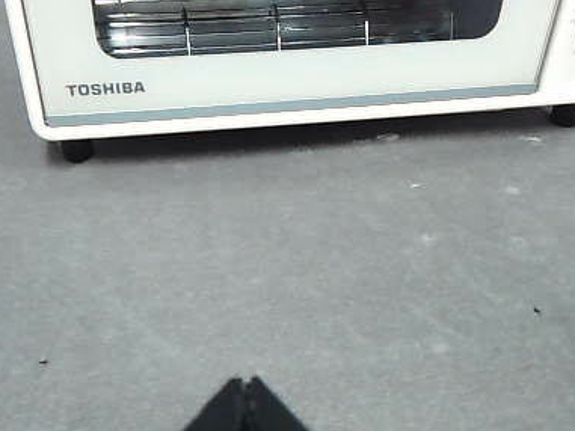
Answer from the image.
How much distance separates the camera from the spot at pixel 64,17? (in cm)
34.9 cm
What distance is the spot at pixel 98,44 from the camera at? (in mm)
361 mm
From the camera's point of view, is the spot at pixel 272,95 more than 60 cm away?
No
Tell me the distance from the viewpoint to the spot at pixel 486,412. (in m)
0.267 m
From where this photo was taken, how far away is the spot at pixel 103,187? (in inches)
15.5 in
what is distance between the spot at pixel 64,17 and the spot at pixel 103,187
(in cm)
9.5 cm
